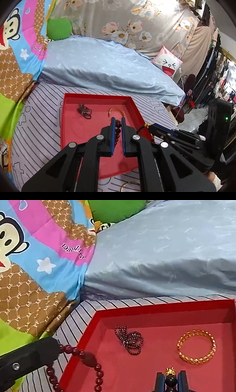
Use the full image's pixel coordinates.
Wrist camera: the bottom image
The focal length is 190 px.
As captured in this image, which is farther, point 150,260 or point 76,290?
point 76,290

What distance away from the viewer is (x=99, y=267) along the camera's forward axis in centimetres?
56.3

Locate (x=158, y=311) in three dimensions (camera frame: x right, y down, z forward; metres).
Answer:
(0.065, 0.025, 0.307)

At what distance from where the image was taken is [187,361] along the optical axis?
24.4 cm

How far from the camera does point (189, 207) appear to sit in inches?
32.44

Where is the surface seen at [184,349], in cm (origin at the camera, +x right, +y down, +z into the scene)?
(9.6, 7.8, 26.5)

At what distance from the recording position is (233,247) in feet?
1.283

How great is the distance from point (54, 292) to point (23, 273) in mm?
113

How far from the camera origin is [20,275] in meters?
0.509

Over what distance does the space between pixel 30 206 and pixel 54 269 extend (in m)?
0.285

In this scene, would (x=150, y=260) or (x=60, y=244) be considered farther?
(x=60, y=244)

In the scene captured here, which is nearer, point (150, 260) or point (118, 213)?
point (150, 260)

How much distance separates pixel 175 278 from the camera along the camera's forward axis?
0.448m

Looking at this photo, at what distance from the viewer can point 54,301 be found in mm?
501

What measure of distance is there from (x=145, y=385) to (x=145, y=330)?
0.106 meters

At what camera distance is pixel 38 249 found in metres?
0.586

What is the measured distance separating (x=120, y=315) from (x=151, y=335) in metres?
0.064

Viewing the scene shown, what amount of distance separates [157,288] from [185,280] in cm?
7.8

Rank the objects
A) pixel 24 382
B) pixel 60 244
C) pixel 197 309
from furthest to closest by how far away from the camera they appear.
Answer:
pixel 60 244 → pixel 24 382 → pixel 197 309

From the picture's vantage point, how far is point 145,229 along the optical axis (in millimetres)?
707

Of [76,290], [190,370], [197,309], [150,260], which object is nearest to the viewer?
[190,370]

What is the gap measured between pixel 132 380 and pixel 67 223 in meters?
0.659

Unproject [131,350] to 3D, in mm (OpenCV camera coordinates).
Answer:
(21, 88, 310)
